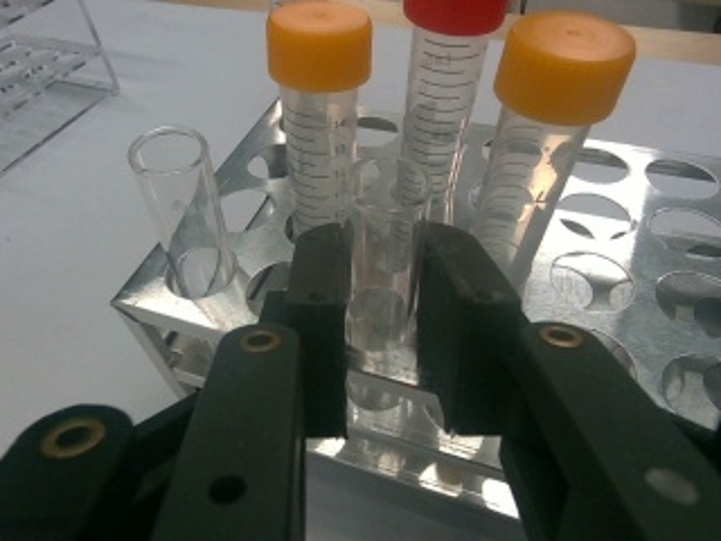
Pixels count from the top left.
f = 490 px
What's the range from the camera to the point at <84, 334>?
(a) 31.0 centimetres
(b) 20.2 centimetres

(b)

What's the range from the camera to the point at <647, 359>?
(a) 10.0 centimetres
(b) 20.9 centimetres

(a)

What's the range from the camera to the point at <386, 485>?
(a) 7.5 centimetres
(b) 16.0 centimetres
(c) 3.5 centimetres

(b)

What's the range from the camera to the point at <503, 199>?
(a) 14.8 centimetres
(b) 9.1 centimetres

(b)

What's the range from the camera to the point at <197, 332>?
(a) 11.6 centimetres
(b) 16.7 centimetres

(a)

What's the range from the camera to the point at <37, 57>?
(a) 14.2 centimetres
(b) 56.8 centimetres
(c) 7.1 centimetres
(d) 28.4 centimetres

(d)

